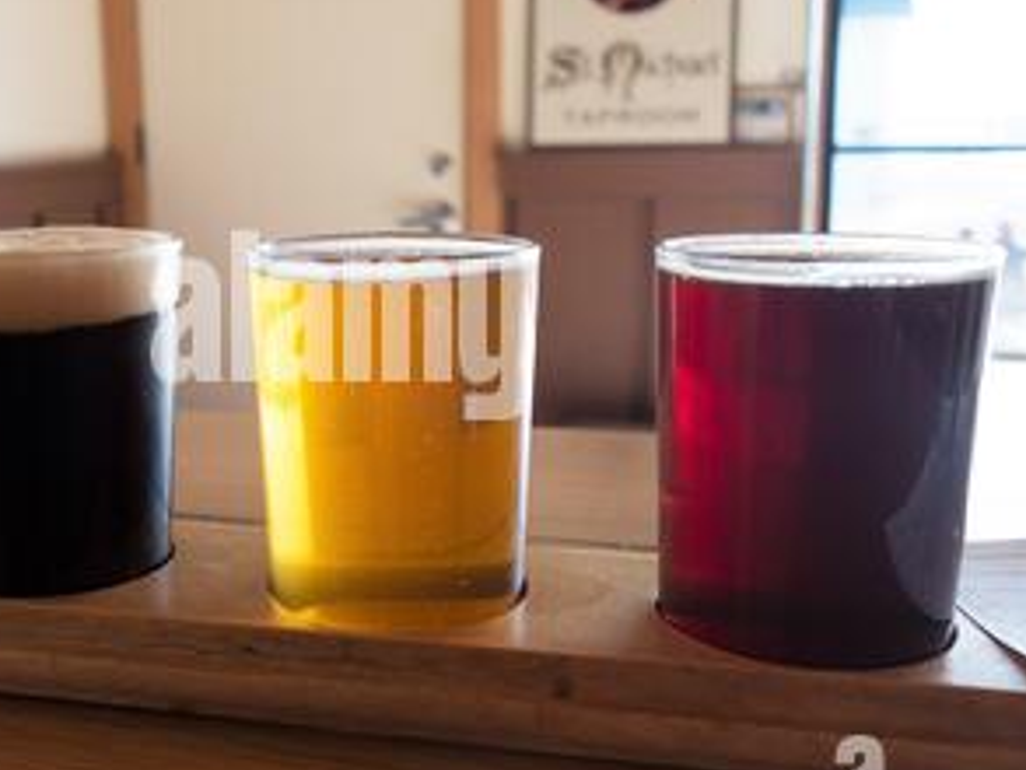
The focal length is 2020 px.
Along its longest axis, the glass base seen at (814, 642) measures 5.8 centimetres.
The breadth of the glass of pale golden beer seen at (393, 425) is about 5.7 centimetres.
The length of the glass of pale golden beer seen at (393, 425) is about 8.2 centimetres.
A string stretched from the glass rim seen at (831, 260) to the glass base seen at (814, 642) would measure 7.9 centimetres.
